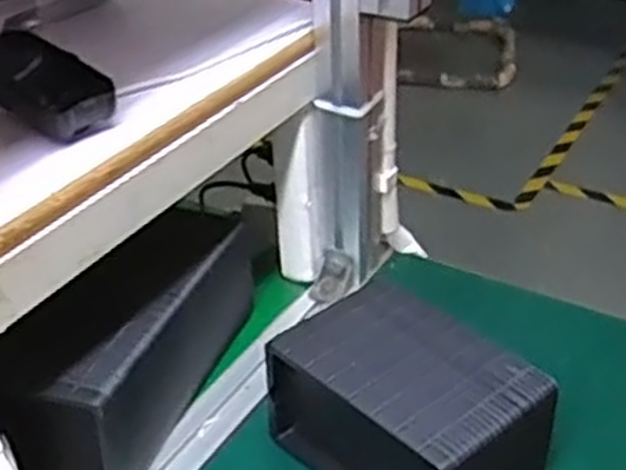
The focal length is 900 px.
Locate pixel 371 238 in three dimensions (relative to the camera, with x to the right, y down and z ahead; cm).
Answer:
(5.1, 0.3, 79.4)

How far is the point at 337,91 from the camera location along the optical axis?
700mm

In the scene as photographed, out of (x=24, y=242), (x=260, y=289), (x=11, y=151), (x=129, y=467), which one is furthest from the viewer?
(x=260, y=289)

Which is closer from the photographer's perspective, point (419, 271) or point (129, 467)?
point (129, 467)

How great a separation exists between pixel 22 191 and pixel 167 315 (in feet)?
0.525

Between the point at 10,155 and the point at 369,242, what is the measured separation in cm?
34.7

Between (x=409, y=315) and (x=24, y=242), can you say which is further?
(x=409, y=315)

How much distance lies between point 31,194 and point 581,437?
0.425 meters

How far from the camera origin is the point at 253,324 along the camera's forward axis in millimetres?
786

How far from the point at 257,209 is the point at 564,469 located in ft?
1.134

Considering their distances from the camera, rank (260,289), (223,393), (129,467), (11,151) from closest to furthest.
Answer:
(11,151)
(129,467)
(223,393)
(260,289)

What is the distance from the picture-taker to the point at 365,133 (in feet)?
2.373

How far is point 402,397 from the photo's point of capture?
1.801ft

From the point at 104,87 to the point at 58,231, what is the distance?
94 millimetres

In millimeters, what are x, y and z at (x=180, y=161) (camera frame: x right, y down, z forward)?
(-86, -48, 596)

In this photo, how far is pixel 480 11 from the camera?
2.638 m

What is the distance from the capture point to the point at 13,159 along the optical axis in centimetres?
52.9

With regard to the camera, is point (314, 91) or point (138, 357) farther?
point (314, 91)

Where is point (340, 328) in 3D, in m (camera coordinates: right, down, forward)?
(0.019, 0.063, 0.609)

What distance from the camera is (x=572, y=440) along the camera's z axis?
64.8 centimetres

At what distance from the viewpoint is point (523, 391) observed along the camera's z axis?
55.0 cm

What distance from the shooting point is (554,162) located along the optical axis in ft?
7.802

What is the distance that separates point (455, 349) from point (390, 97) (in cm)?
24.0
